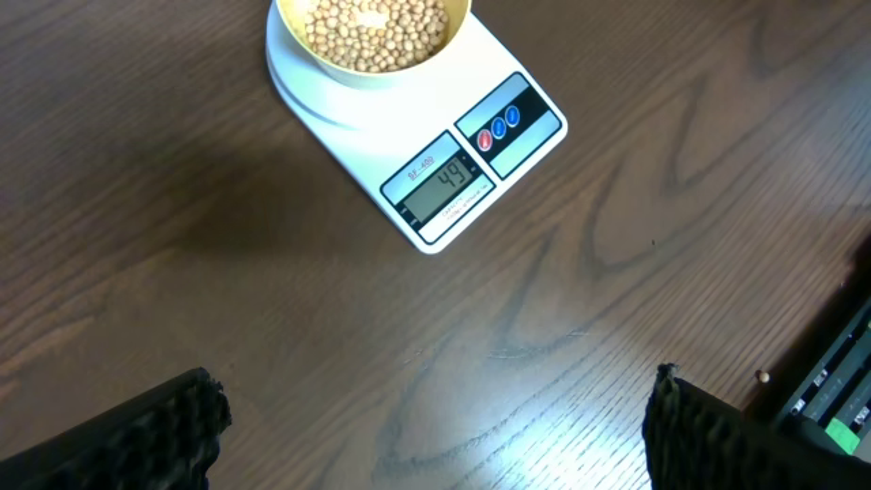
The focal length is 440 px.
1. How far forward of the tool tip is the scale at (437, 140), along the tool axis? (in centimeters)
25.1 cm
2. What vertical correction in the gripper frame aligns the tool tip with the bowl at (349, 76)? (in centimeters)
4.6 cm up
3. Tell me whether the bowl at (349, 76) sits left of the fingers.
yes
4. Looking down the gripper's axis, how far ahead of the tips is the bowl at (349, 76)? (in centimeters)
21.5 cm
